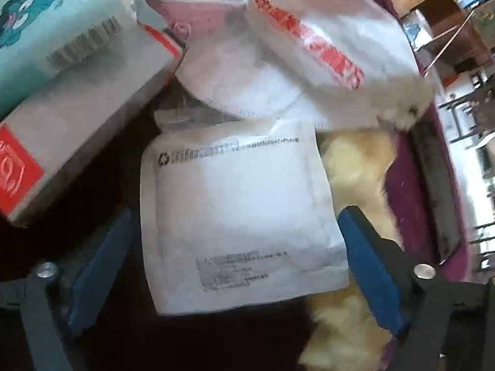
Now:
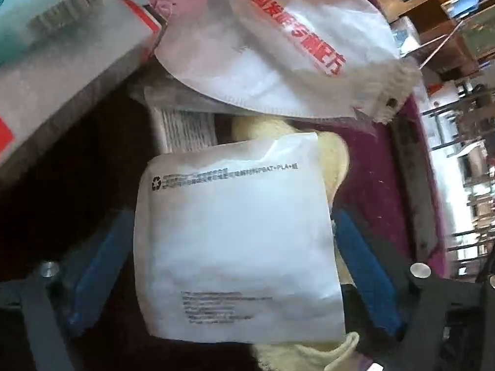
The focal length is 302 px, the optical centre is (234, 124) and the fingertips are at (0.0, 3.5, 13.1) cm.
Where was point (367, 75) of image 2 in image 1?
[386, 86]
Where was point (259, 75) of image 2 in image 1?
[281, 91]
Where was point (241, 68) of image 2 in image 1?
[262, 85]
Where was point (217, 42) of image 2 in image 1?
[236, 59]
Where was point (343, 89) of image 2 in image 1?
[364, 99]
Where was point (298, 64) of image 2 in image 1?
[319, 78]
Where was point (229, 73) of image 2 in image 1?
[251, 89]
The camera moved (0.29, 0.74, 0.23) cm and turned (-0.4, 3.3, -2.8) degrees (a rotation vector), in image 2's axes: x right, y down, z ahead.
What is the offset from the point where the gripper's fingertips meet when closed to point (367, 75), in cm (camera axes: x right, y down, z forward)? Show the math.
In image 1: (386, 86)
Lens distortion: noticeable, but triangulation still works here
Without the rotation = (386, 86) rotated by (0.4, -3.3, 2.8) degrees = (367, 92)
Disparity in y = 92 - 75 = 17 px
Pixels from centre = 92 - 124 = -32 px
Depth = (focal length * move down - pixels from centre * move ahead) / disparity = (302 * 0.74 - (-32) * 0.23) / 17 = (223.48 - (-7.36)) / 17 = 230.84 / 17 = 13.6 cm
Right of the camera: about 6.4 cm
Down from the camera: about -2.4 cm
From the fingertips = (right, down, depth) - fingertips = (6.4, -2.4, 13.6) - (0.0, 3.5, 13.1) = (6.4, -5.9, 0.5) cm
Would closing now pinch that exact spot? no
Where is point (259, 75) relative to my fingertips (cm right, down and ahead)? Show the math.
In image 1: (281, 91)
Lens distortion: small
Without the rotation = (281, 91) rotated by (0.4, -3.3, 2.8) degrees = (265, 91)
Disparity in y = 91 - 75 = 16 px
Pixels from centre = 91 - 124 = -33 px
Depth = (focal length * move down - pixels from centre * move ahead) / disparity = (302 * 0.74 - (-33) * 0.23) / 16 = (223.48 - (-7.59)) / 16 = 231.07 / 16 = 14.4 cm
Right of the camera = (x - centre x) * depth / focal length = (259 - 234) * 14.4 / 302 = 1.2 cm
Down from the camera = (y - centre y) * depth / focal length = (75 - 124) * 14.4 / 302 = -2.3 cm
From the fingertips = (right, down, depth) - fingertips = (1.2, -2.3, 14.4) - (0.0, 3.5, 13.1) = (1.2, -5.8, 1.3) cm
Would closing now pinch that exact spot? no
